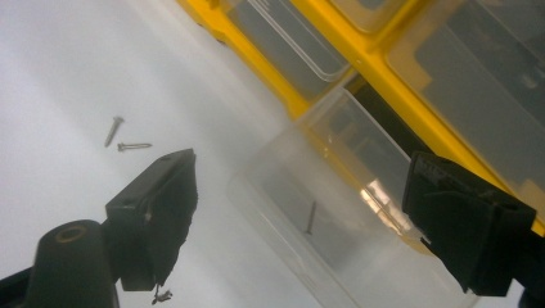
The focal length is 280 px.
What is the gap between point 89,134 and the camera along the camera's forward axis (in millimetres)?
223

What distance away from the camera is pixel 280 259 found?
0.224m

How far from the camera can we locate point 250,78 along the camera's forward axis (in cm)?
24.8

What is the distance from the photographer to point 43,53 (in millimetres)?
230

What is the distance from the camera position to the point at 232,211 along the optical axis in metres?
0.227

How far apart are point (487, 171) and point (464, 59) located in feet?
0.164

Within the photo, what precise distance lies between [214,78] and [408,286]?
24.2 cm

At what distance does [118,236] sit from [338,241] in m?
0.200

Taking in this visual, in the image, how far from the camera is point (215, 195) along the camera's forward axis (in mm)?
227

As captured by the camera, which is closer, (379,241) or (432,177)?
(432,177)

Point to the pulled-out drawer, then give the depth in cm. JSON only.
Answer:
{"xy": [334, 212], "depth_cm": 23.7}

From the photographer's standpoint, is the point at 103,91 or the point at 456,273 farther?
the point at 103,91

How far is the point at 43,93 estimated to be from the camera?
224 millimetres

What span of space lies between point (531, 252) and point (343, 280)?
0.186m

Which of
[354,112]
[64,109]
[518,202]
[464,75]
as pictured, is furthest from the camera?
[64,109]

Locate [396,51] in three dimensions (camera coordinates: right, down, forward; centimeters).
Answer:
(5.5, -4.5, 12.3)

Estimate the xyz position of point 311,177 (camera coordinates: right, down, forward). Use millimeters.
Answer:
(34, 21, 239)

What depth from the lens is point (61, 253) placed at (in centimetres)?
5.6
